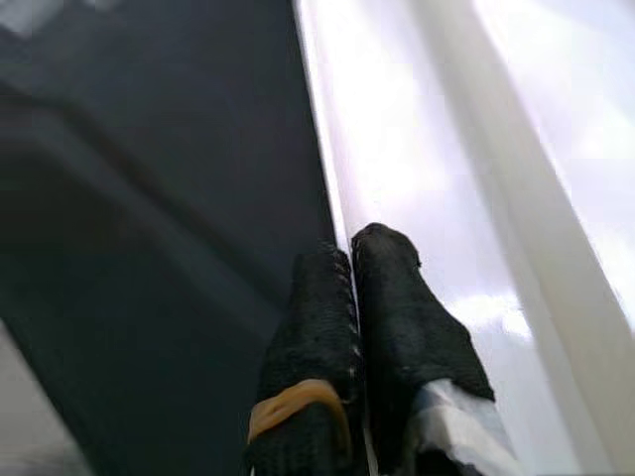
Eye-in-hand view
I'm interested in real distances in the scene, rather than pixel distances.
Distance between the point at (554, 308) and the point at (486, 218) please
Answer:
It comes to 3.5 cm.
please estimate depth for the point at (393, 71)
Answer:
Estimated at 16.8 cm.
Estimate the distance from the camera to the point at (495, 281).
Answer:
12.6 cm, roughly.
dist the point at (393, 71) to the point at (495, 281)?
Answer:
I get 9.6 cm.
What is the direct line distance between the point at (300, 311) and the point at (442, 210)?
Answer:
Roughly 8.7 cm in a straight line.
